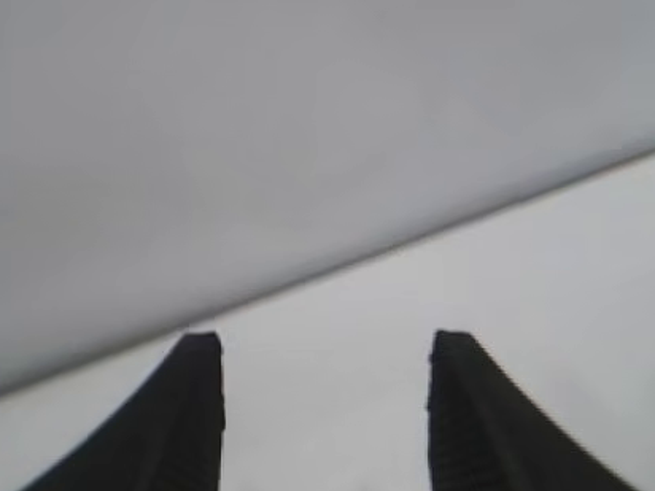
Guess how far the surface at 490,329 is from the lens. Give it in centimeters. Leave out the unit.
31.2
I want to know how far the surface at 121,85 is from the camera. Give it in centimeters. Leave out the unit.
21.9
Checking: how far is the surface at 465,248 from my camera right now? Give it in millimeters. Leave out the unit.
329
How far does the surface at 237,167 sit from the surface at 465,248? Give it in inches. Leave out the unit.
4.2
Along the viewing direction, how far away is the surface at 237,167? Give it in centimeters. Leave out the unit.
26.9
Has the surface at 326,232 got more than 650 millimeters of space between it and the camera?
No
